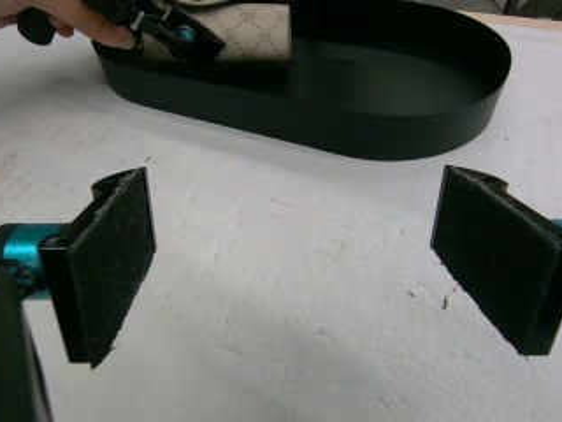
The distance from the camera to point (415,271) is 6.5 in.
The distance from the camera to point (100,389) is 5.3 in.
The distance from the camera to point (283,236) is 7.1 in.
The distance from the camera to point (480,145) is 8.9 in.
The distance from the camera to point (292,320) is 5.9 in.
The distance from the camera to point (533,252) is 3.0 in.
